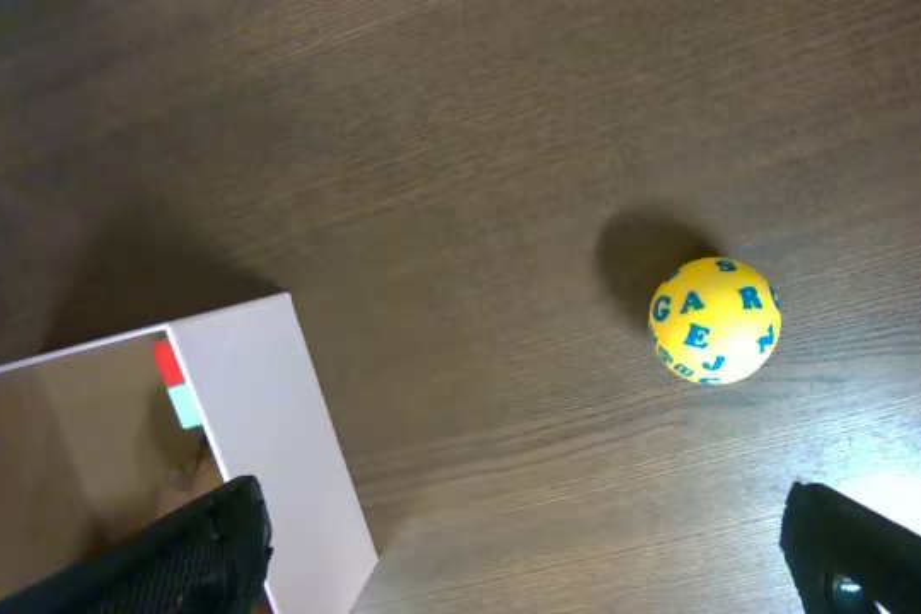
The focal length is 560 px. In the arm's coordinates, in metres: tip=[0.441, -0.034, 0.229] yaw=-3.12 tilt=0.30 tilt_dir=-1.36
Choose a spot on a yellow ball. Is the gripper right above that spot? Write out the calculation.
Yellow ball: at (713, 319)
Where the gripper would land: (558, 312)
Error right in the picture: about 0.075 m
Error up in the picture: about 0.006 m
Picture right, in the arm's axes = (cos(yaw), sin(yaw)) = (cos(-3.12), sin(-3.12)) = (-1.000, -0.022)
Picture up, in the arm's axes = (-sin(yaw), cos(yaw)) = (0.022, -1.000)
Move = error right * picture right + error up * picture up = 0.075 * (-1.000, -0.022) + 0.006 * (0.022, -1.000) = (-0.075, -0.008) m
Goal = tip + move = (0.441, -0.034) + (-0.075, -0.008) = (0.366, -0.042) m
Length of the move = sqrt((-0.075)^2 + (-0.008)^2) = 0.075 m
Lined up (within 0.02 m)? 0.075 >= 0.02, so no
